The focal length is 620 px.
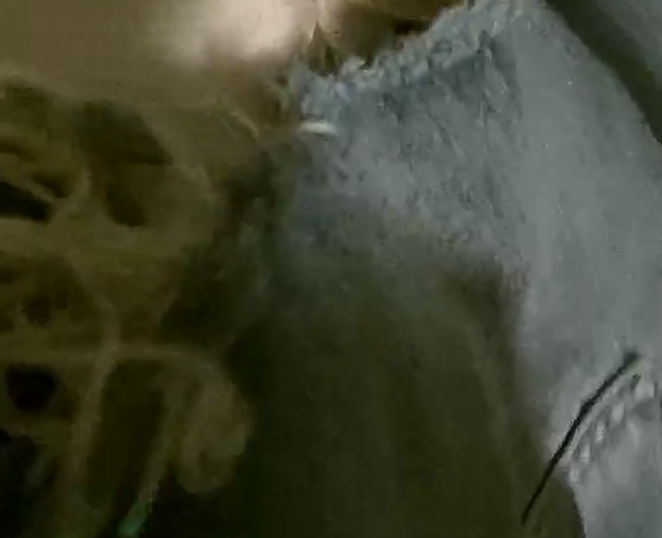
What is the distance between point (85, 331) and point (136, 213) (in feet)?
0.058

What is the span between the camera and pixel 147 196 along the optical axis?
0.083 m

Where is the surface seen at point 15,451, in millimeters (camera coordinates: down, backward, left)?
(21, -72, 43)

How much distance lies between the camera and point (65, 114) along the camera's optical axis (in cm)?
7.8

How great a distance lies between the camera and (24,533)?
0.070m

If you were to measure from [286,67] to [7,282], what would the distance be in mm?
54

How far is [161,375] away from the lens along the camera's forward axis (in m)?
0.078

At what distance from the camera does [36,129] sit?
0.077m

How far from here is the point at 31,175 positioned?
0.251 feet

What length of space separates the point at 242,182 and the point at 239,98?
0.050 ft

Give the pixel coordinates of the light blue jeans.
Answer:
(604, 308)

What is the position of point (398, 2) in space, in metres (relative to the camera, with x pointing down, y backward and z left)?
(-0.053, -0.112, -0.011)

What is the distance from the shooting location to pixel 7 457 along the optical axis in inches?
2.81

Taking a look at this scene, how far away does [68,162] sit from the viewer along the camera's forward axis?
7.9 cm
